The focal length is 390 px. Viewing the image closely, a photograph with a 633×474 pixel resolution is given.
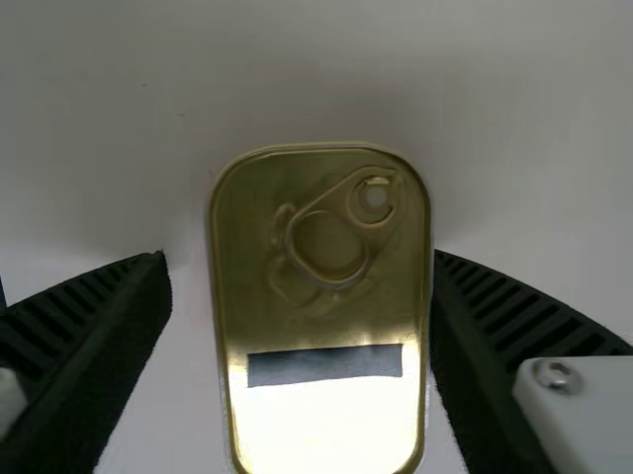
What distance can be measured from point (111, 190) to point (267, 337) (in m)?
0.082

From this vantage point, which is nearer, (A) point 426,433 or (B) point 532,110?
(B) point 532,110

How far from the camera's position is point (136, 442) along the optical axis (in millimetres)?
158

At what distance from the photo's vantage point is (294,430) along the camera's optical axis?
0.359 feet

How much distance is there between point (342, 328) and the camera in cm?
10.5

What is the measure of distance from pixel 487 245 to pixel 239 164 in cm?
10.4

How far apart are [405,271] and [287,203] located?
0.116 feet

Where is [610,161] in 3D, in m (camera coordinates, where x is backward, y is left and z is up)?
(-0.148, -0.113, 0.029)

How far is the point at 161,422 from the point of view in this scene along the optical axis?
157 mm

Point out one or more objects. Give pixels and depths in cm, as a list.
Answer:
- SPAM tin (320, 316): 10.3 cm

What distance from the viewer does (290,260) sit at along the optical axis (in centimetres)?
9.9

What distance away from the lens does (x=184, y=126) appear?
0.445 feet

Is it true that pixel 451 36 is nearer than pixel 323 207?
No

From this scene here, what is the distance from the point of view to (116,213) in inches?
5.51

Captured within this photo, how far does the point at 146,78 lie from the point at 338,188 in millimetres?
84

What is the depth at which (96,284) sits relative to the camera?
9.4cm

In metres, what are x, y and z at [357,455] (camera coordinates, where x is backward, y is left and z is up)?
(-0.112, -0.012, -0.064)

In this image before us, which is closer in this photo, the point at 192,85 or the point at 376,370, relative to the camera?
the point at 376,370
